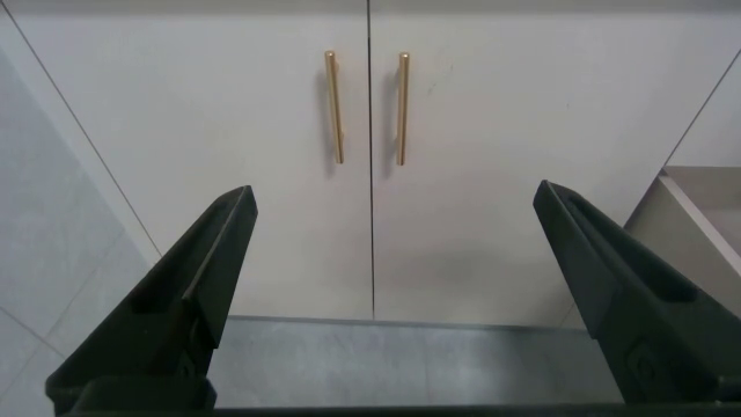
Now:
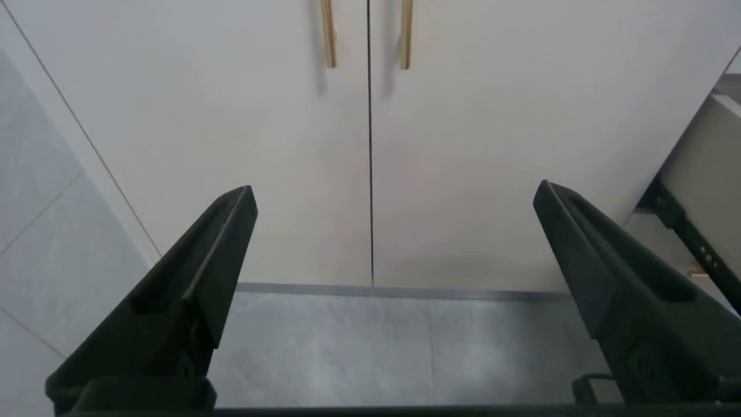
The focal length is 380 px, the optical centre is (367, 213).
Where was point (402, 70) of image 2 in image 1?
[398, 165]
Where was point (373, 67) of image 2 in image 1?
[374, 157]
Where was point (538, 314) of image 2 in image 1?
[524, 341]
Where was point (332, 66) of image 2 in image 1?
[340, 162]
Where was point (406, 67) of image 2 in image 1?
[402, 163]
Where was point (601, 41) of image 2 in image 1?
[565, 139]
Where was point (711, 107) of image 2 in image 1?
[661, 185]
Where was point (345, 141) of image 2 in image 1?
[350, 210]
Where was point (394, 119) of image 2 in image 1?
[392, 194]
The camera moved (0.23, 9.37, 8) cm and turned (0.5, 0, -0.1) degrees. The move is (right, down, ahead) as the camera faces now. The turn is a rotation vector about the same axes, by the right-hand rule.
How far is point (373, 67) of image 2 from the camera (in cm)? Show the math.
Match in image 1: (374, 157)
Lens distortion: small
With the camera's turn undone = (374, 157) rotated by (-0.5, 0, 0.1) degrees = (374, 160)
Disparity in y = 160 − 67 = 93 px
Pixels from centre = 160 − 213 = -53 px
Depth = (focal length × move down − pixels from centre × move ahead) ÷ disparity = (380 × 9.37 − (-53) × 8) ÷ 93 = (3560.6 − (-424)) ÷ 93 = 3984.6 ÷ 93 = 42.8 cm
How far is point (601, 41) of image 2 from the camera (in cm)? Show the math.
Match in image 1: (565, 139)
Lens distortion: small
With the camera's turn undone = (565, 139) rotated by (-0.5, 0, 0.1) degrees = (565, 143)
Disparity in y = 143 − 41 = 102 px
Pixels from centre = 143 − 213 = -70 px
Depth = (focal length × move down − pixels from centre × move ahead) ÷ disparity = (380 × 9.37 − (-70) × 8) ÷ 102 = (3560.6 − (-560)) ÷ 102 = 4120.6 ÷ 102 = 40.4 cm
